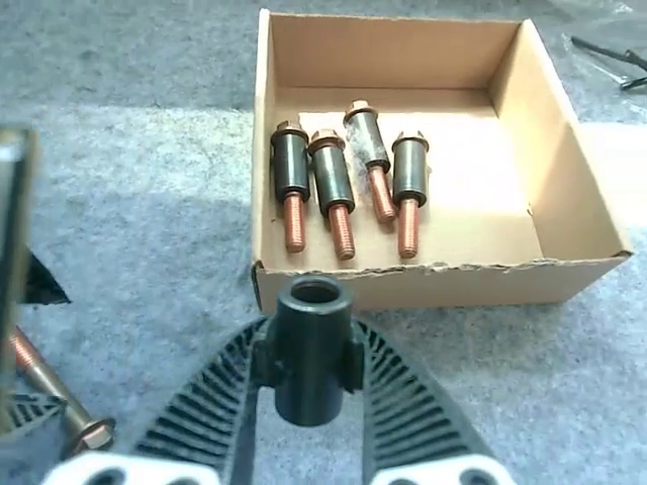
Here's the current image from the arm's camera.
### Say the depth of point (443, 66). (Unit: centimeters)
28.1

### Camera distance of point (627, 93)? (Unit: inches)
12.4

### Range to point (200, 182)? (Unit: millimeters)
245

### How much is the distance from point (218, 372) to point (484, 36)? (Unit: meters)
0.249

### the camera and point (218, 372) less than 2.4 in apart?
no

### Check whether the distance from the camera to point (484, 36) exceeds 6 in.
yes

